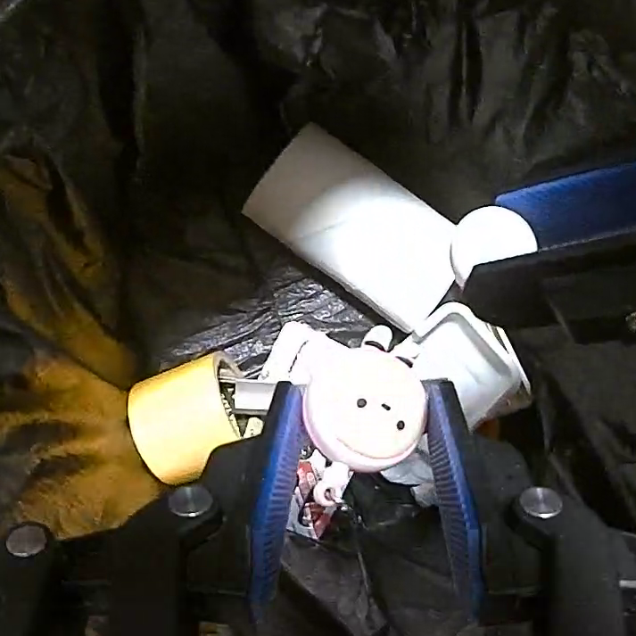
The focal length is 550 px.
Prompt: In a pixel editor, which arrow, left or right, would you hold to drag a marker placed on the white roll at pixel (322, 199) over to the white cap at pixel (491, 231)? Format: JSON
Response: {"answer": "right"}

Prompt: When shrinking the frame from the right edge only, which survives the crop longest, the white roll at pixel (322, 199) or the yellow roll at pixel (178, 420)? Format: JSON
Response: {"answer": "the yellow roll"}

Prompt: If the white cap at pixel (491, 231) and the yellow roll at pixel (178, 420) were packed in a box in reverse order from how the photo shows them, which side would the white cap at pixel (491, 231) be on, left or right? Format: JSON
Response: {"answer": "left"}

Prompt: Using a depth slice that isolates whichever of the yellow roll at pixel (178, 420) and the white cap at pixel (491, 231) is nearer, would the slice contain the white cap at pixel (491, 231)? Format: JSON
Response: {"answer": "yes"}

